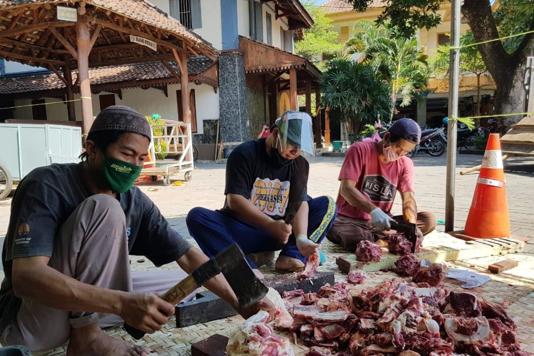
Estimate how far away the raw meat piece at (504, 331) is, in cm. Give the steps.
Opposite edges: (497, 318), (510, 344)
True span ≈ 14.0 cm
Span in the image = sqrt((510 - 497)^2 + (344 - 318)^2) = 29 px
Focal length ≈ 380 px
Depth = focal length * true span / span in the image = 380 * 14.0 / 29 = 183.4 cm
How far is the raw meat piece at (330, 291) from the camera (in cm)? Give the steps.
Opposite edges: (316, 292), (347, 292)
True span ≈ 19.6 cm
Span in the image = 347 - 316 = 31 px
Depth = focal length * true span / span in the image = 380 * 19.6 / 31 = 240.3 cm
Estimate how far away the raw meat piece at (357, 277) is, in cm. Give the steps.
Opposite edges: (347, 277), (366, 277)
True span ≈ 13.7 cm
Span in the image = 366 - 347 = 19 px
Depth = focal length * true span / span in the image = 380 * 13.7 / 19 = 274.0 cm
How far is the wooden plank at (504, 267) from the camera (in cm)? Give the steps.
Opposite edges: (488, 270), (517, 261)
True span ≈ 23.8 cm
Span in the image = sqrt((517 - 488)^2 + (270 - 261)^2) = 30 px
Depth = focal length * true span / span in the image = 380 * 23.8 / 30 = 301.5 cm
